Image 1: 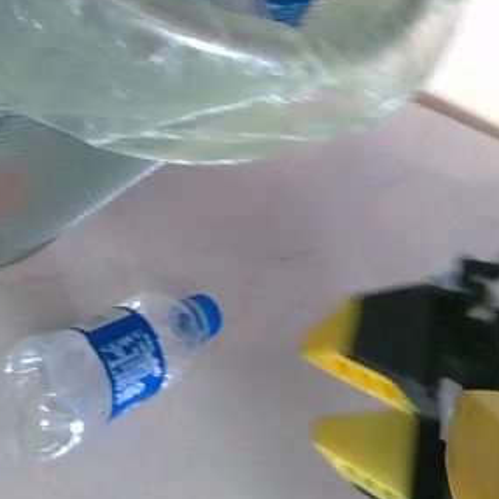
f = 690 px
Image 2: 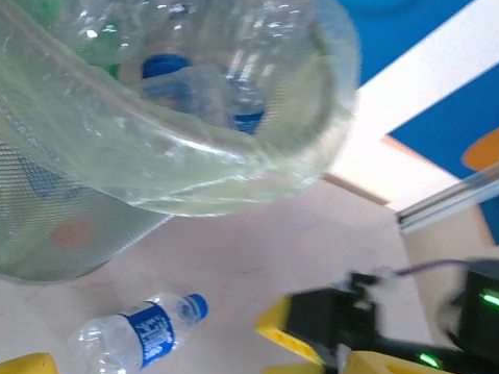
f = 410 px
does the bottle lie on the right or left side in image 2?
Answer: left
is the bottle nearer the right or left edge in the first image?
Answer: left
